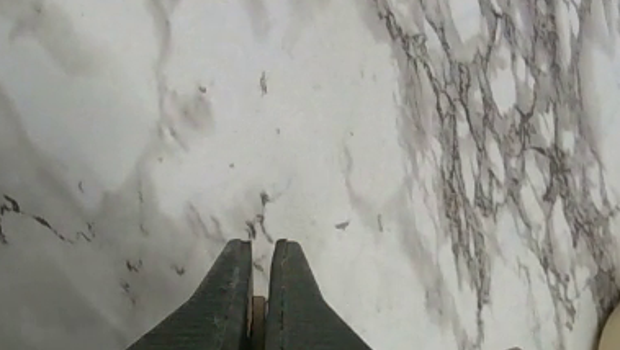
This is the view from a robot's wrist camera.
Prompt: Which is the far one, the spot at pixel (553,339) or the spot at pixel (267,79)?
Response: The spot at pixel (553,339) sits farther back.

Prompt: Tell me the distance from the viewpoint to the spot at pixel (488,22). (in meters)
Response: Looks like 0.297 meters.

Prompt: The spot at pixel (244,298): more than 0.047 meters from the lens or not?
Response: Yes

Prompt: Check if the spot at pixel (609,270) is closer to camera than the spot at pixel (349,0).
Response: No

